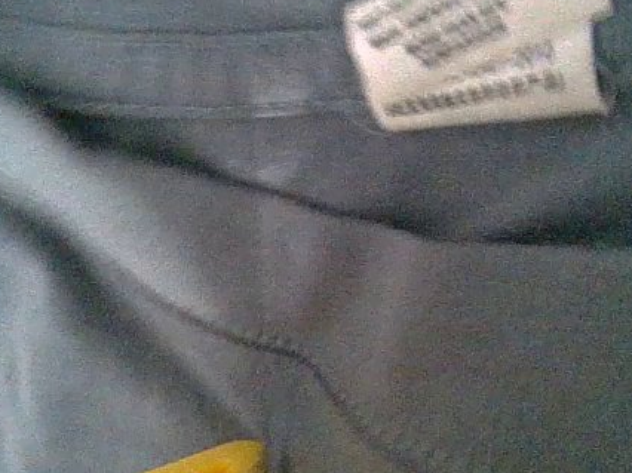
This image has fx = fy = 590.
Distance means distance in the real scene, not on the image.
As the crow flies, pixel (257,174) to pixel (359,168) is 1.8 cm.
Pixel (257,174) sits 10.2 cm from the camera.
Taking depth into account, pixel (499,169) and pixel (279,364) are 4.8 cm apart.
